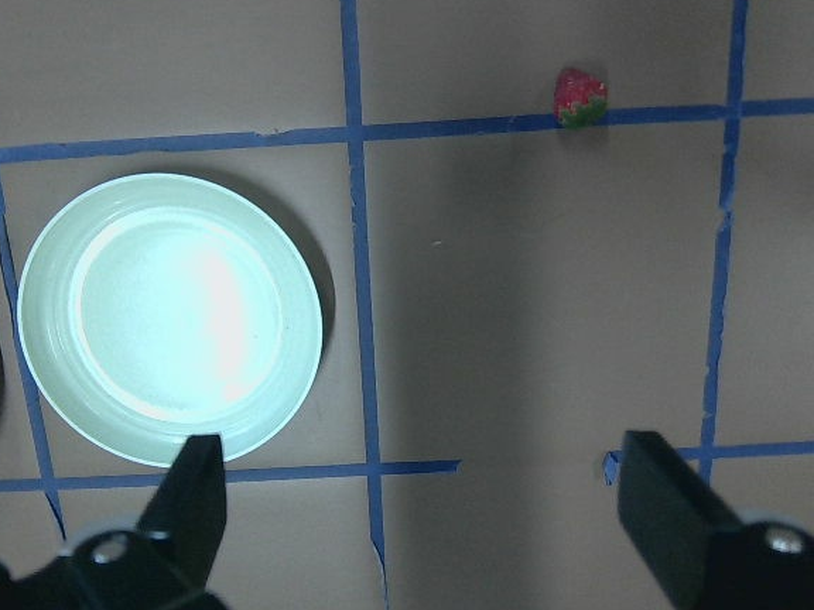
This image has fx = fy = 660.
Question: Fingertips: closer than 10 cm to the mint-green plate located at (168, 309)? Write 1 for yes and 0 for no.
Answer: 0

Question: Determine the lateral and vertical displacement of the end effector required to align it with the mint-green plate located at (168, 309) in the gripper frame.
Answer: 15.6 cm to the left and 3.2 cm down

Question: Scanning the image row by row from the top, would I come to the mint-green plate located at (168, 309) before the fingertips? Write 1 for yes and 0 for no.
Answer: 1

